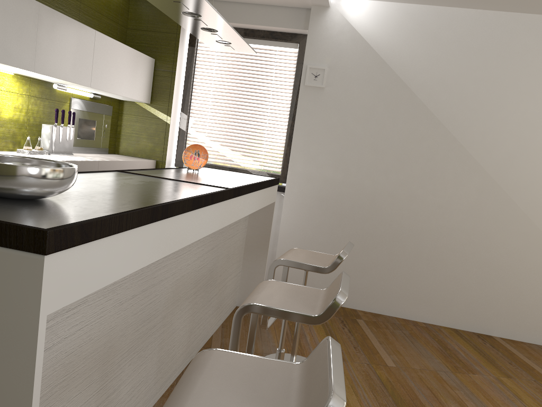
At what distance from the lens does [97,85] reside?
370 centimetres

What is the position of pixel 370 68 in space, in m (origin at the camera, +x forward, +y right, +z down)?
(4.15, 0.88, -1.20)

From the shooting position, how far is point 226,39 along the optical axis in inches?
114

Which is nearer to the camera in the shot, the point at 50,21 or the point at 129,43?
the point at 50,21

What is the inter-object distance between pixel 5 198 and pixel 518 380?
3.42 metres

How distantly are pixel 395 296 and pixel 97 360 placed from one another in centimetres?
313

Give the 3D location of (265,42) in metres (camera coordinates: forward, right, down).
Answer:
(4.58, -0.05, -1.57)

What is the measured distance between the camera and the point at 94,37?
3563 mm

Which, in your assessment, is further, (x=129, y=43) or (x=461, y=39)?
(x=129, y=43)

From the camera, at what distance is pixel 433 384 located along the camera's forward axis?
3058mm

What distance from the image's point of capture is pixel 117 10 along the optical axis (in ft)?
14.5

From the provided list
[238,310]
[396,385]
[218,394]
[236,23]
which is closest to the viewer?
[218,394]

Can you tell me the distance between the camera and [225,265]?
11.1 ft

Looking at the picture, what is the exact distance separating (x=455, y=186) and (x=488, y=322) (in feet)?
4.07

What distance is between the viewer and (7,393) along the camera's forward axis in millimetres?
1041

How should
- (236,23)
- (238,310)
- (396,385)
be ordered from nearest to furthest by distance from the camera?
(238,310)
(396,385)
(236,23)

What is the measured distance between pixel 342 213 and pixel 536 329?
6.42 feet

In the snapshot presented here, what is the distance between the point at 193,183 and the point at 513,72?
9.94 feet

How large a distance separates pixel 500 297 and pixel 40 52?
4.08m

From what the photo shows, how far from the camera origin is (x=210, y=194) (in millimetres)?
2057

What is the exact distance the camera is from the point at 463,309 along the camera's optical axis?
4.19 metres

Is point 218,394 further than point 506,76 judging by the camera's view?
No

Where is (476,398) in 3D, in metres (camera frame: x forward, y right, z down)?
(2.94, 1.29, 1.22)
